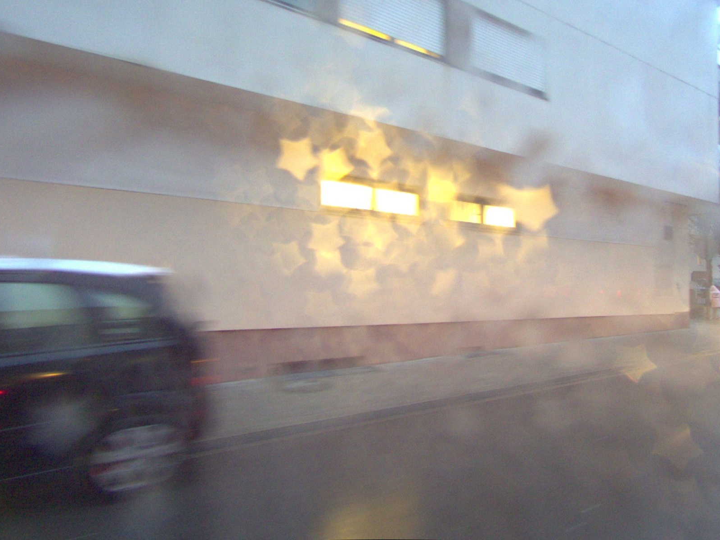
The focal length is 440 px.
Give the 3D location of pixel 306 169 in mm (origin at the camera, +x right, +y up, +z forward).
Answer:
(-878, 1587, 7399)

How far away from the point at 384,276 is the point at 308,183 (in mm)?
2062

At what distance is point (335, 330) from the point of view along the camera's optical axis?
299 inches

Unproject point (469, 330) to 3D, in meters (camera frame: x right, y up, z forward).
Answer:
(2.26, -1.19, 9.01)

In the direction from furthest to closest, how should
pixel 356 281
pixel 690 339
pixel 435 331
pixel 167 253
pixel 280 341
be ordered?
pixel 690 339 → pixel 435 331 → pixel 356 281 → pixel 280 341 → pixel 167 253

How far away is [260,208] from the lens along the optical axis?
23.0 feet

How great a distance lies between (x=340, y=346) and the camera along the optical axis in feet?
24.8

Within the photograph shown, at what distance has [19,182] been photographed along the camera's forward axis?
5.65m

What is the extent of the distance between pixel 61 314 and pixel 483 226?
772 cm

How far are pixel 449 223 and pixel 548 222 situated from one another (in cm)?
307

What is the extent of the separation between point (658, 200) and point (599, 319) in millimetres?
4420

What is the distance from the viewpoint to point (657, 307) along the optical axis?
12491 mm

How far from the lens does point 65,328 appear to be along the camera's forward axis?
3.08 metres

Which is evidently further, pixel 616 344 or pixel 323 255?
pixel 616 344

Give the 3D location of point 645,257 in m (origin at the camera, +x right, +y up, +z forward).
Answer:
(8.17, 0.35, 12.17)

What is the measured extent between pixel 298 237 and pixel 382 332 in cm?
223

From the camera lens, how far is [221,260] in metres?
6.71

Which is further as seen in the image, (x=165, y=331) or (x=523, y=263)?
(x=523, y=263)

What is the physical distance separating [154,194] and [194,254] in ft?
3.09

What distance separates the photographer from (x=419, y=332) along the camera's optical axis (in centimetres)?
840

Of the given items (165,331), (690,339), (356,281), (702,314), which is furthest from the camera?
(702,314)

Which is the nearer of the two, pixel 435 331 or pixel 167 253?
pixel 167 253

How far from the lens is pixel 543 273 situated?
10.1 metres
